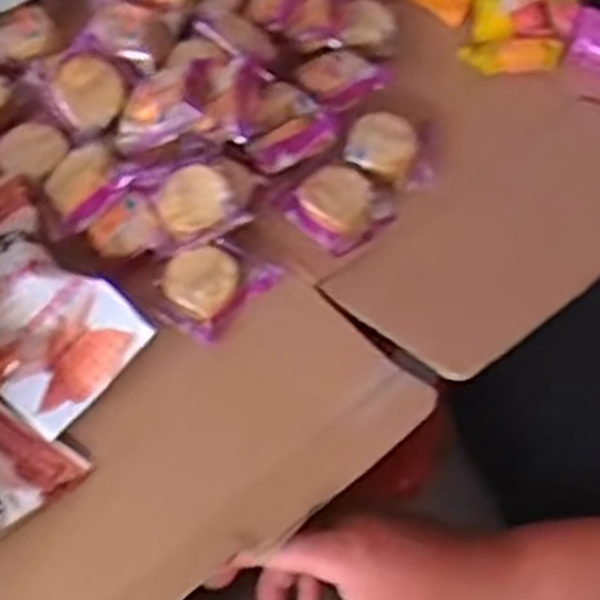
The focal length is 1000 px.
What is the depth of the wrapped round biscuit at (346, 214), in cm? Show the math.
Edges: (300, 181), (372, 236)
Actual size ≈ 5.2 cm
Size in the image = √((372 - 300)² + (236 - 181)²) = 91 px
Distance = focal length · actual size / size in the image = 1000 · 5.2 / 91 = 57.1 cm
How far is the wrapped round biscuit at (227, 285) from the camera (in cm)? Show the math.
Edges: (168, 319), (242, 251)
Actual size ≈ 5.5 cm
Size in the image = √((242 - 168)² + (319 - 251)²) = 100 px
Distance = focal length · actual size / size in the image = 1000 · 5.5 / 100 = 55.0 cm
